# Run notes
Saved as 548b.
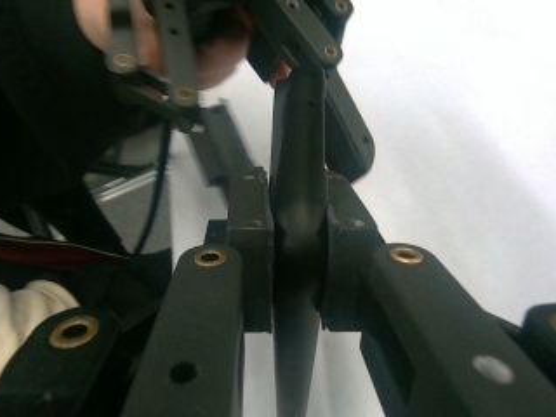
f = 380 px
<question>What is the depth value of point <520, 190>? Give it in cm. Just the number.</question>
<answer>25.3</answer>
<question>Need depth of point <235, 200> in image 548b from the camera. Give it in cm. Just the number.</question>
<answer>9.2</answer>
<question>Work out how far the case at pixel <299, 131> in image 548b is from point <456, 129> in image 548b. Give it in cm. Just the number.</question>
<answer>23.9</answer>
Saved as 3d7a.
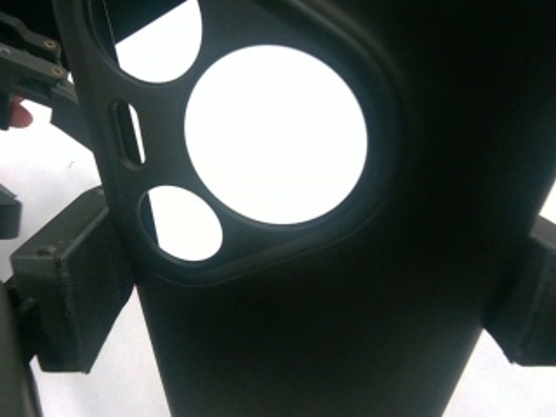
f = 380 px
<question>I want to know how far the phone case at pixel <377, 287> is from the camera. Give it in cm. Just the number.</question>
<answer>7.9</answer>
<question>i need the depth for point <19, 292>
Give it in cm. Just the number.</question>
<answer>6.8</answer>
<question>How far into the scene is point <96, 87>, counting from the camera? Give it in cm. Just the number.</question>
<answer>6.8</answer>
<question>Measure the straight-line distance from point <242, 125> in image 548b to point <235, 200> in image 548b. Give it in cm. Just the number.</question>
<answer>29.6</answer>
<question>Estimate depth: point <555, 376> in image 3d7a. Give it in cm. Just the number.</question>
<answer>19.2</answer>
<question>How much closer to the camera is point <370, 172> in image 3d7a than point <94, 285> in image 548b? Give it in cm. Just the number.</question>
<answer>27.8</answer>
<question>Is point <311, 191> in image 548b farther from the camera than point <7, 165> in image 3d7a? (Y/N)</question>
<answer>N</answer>
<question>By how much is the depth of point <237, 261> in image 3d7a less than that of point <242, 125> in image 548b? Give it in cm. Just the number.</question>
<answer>29.6</answer>
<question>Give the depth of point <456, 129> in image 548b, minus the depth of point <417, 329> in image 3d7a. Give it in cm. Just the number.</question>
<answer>21.1</answer>
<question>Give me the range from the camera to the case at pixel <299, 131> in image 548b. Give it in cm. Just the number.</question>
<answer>9.9</answer>
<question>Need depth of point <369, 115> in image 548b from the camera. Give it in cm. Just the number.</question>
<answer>33.1</answer>
